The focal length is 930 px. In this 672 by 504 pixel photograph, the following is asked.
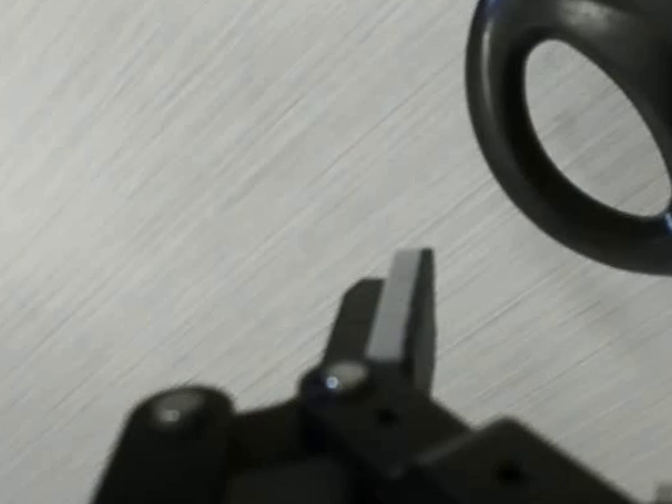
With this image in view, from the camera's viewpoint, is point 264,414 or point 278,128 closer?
point 264,414

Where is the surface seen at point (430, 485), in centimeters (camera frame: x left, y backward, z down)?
(-0.9, -9.3, 2.3)

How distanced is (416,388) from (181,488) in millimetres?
30

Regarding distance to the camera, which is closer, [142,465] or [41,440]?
[142,465]

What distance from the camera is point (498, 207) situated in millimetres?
320

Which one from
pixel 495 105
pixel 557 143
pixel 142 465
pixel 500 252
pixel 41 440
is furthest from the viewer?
pixel 41 440

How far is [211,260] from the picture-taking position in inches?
14.94

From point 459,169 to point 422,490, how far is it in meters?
0.232

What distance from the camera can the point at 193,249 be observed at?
38.0 cm

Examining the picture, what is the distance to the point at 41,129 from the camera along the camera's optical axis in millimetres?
381

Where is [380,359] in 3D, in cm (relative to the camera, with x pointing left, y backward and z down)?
(-0.6, -12.4, 1.4)

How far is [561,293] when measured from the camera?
326 millimetres

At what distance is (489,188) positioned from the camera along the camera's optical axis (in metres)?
0.318

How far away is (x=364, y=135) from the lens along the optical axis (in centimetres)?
32.7

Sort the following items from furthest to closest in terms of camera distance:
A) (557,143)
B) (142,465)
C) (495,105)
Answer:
(557,143)
(495,105)
(142,465)

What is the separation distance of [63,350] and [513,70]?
306 mm

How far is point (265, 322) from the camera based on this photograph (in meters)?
0.384

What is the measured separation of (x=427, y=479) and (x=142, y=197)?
0.299m

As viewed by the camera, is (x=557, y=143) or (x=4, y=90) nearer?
(x=557, y=143)

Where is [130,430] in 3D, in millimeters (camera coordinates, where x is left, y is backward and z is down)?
(22, -112, 20)

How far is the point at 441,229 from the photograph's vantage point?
0.333 meters

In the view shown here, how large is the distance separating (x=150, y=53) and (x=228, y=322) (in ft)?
0.368

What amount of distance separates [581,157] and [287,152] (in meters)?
0.107
